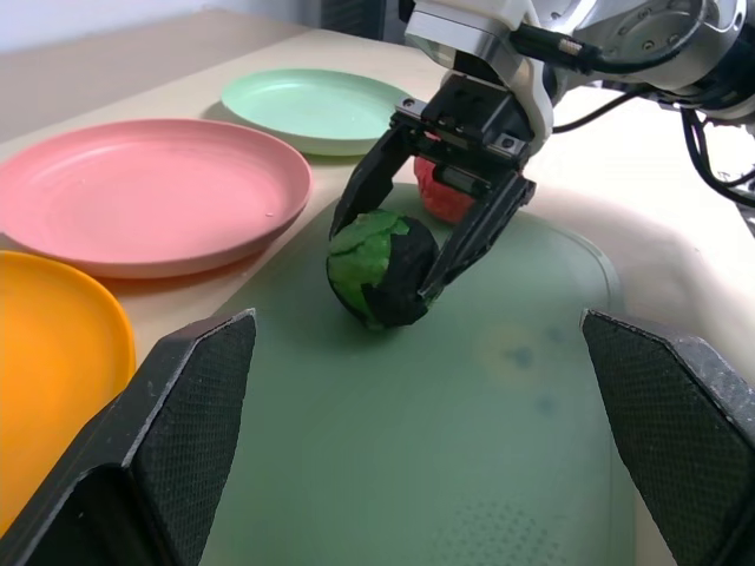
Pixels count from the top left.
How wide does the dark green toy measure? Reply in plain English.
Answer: Approximately 48 mm.
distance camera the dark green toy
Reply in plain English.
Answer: Around 213 mm.
